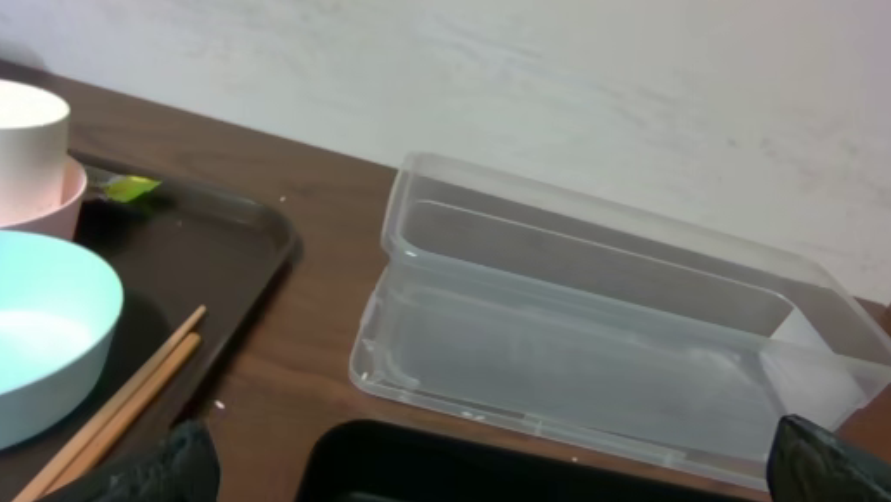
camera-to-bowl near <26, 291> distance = 29.1 cm
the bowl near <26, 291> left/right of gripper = left
